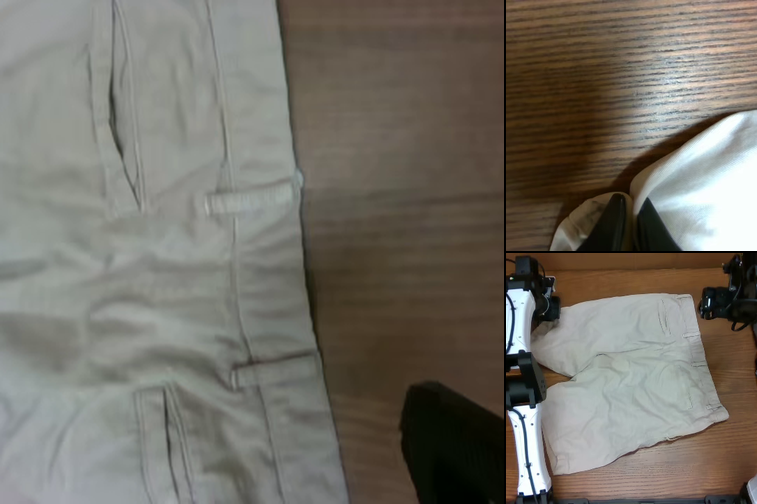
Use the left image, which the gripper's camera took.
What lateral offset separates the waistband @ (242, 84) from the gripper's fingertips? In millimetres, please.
right: 33
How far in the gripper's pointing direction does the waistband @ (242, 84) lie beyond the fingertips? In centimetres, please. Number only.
24.5
